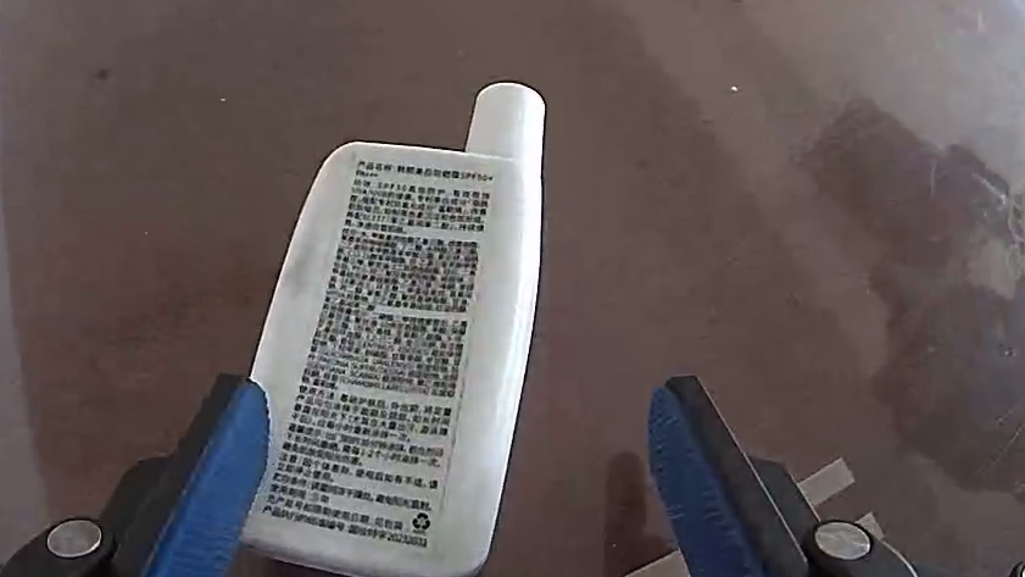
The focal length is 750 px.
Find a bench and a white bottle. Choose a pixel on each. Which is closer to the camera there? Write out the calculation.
Bench: pixel (713, 133), depth: about 17.8 cm
White bottle: pixel (404, 340), depth: about 13.3 cm
Compare the depths: 13.3 < 17.8
Closer to the camera: white bottle
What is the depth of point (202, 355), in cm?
15.1
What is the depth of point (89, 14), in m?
0.215
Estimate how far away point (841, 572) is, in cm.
6.7
